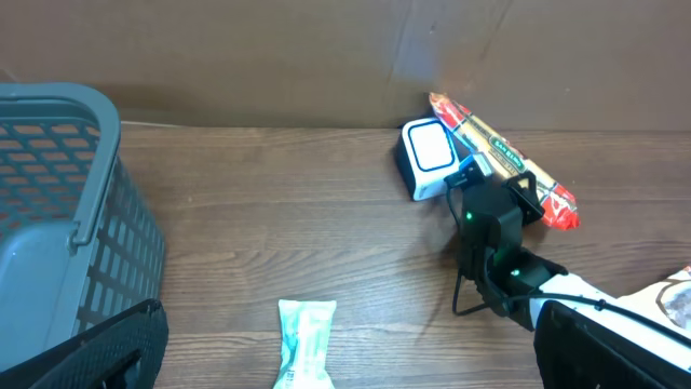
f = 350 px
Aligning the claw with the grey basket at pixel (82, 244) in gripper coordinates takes 22.5 centimeters left and 9.5 centimeters down.
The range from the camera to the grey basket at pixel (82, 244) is 29.4 centimeters.
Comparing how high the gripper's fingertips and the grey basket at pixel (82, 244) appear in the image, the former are lower.
